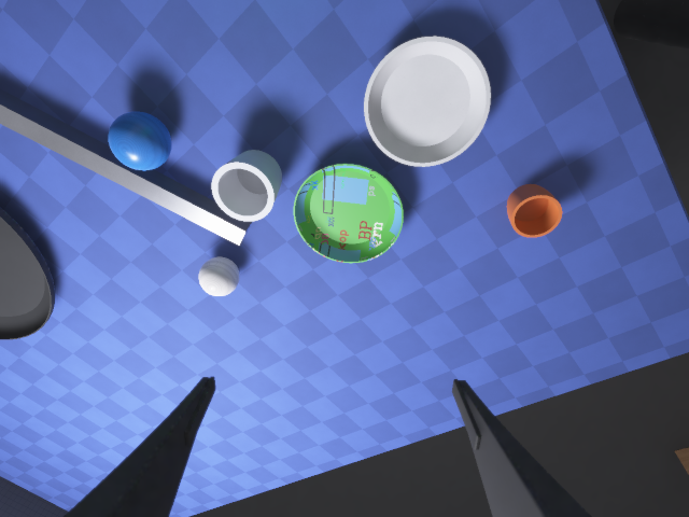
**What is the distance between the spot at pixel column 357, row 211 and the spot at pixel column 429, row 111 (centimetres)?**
9.5 cm

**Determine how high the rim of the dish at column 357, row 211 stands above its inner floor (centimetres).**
1.4 cm

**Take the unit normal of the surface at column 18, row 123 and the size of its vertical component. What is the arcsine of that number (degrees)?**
90 deg

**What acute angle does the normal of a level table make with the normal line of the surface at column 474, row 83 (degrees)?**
50 deg

